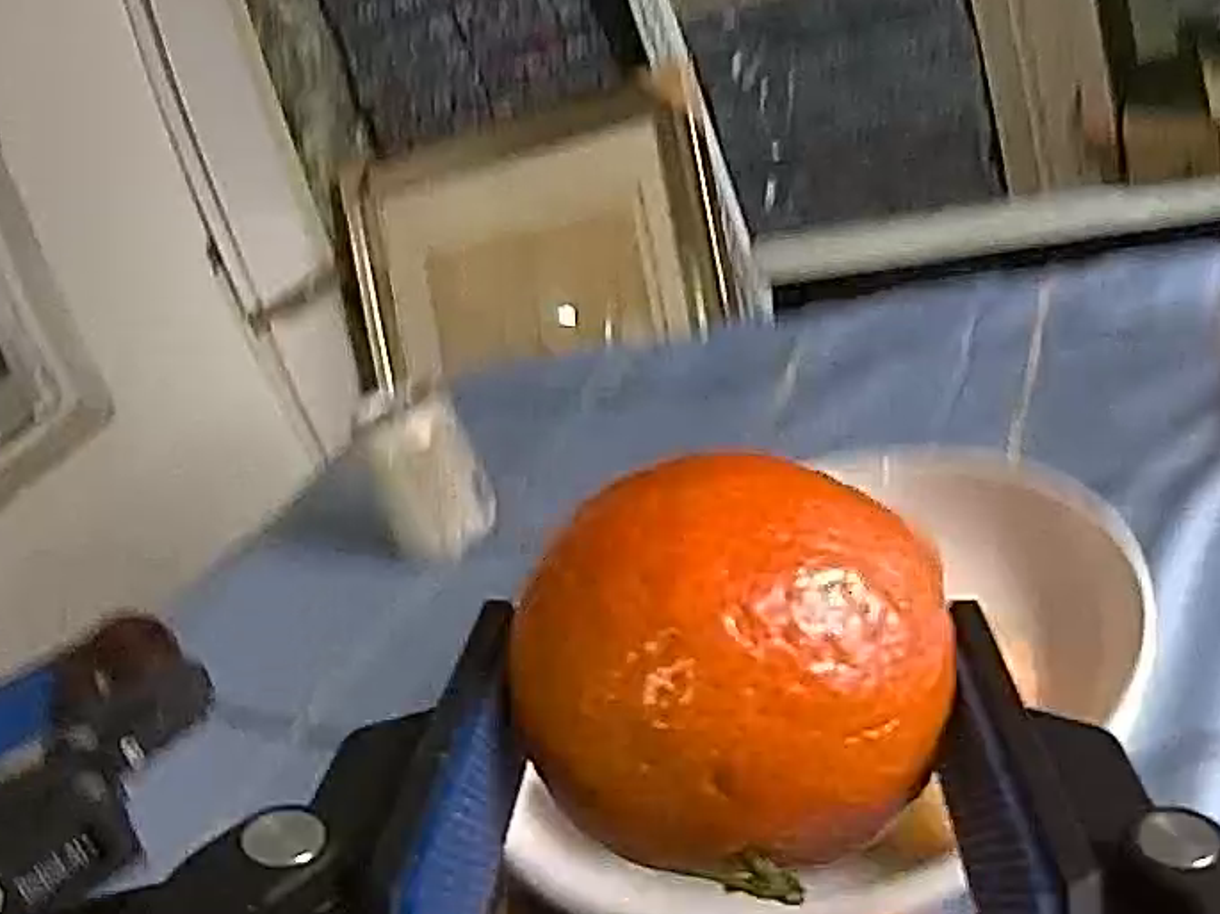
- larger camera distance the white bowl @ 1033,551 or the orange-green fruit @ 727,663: the white bowl
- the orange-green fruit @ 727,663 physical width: 0.043 m
